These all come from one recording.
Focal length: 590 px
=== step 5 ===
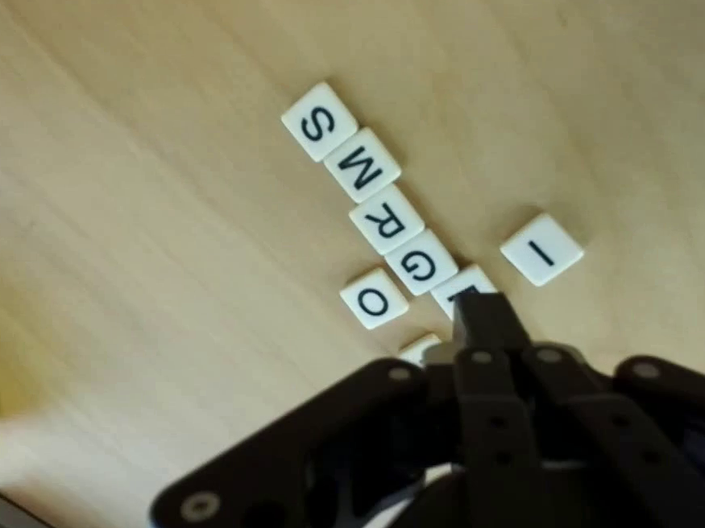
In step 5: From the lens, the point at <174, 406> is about 0.275 meters away.
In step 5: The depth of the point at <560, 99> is 0.162 meters.
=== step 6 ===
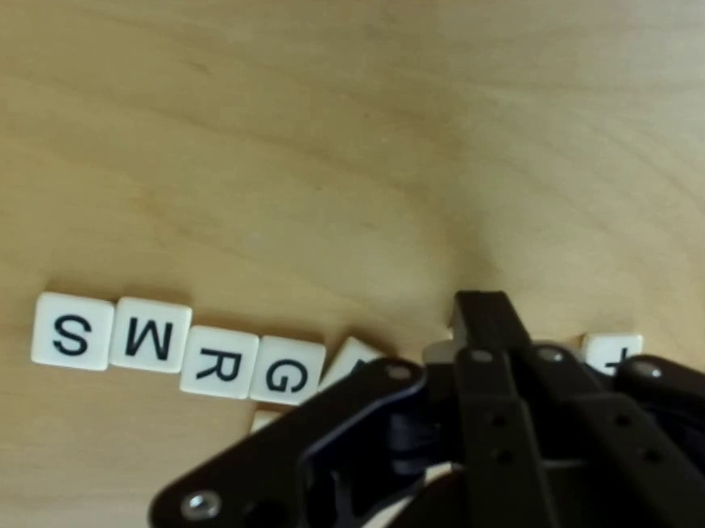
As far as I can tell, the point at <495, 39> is 0.152 meters from the camera.
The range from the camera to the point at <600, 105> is 0.161 meters.
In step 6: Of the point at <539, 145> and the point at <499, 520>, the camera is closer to the point at <499, 520>.
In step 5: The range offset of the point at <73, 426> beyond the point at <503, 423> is 0.209 meters.
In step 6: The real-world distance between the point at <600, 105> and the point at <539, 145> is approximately 0.020 meters.
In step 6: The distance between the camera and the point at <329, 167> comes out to 0.156 meters.
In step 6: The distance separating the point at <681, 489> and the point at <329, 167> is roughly 0.108 meters.
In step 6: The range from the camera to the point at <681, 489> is 0.078 meters.
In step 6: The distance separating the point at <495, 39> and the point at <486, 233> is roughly 0.052 meters.
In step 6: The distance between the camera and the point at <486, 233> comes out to 0.168 meters.
